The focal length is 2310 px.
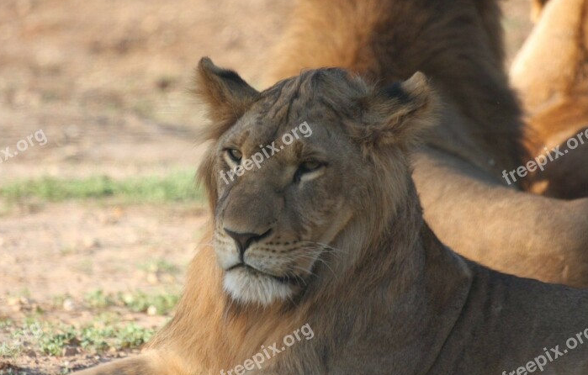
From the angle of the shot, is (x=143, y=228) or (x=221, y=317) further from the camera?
(x=143, y=228)

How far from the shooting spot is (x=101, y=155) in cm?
1993

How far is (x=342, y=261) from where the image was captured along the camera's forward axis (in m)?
7.50

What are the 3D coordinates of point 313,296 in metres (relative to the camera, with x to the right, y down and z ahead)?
(0.06, 0.35, 7.46)

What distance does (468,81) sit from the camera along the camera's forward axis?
1307 centimetres

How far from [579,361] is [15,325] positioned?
3.41m

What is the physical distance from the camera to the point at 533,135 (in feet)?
44.4

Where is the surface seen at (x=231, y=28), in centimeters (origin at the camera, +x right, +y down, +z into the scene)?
(-82, -210, 3037)

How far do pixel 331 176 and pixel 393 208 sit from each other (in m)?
0.43

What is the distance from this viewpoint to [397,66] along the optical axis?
1248 centimetres

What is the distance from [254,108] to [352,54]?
4782 mm

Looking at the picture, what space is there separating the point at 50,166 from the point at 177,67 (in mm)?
8921

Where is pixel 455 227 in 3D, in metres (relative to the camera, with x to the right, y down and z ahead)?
(0.72, 0.18, 10.35)

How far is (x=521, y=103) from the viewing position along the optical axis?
1355 cm

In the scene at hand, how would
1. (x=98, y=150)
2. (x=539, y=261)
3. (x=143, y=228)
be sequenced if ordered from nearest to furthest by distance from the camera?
(x=539, y=261), (x=143, y=228), (x=98, y=150)

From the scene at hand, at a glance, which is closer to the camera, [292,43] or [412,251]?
[412,251]

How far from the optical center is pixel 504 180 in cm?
1294

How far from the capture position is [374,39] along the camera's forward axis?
40.8 feet

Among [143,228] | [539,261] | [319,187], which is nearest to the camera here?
[319,187]

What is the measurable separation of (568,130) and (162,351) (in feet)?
21.0

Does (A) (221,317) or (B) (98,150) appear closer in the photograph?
(A) (221,317)

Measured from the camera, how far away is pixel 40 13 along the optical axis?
101 feet

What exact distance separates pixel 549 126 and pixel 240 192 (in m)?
7.60
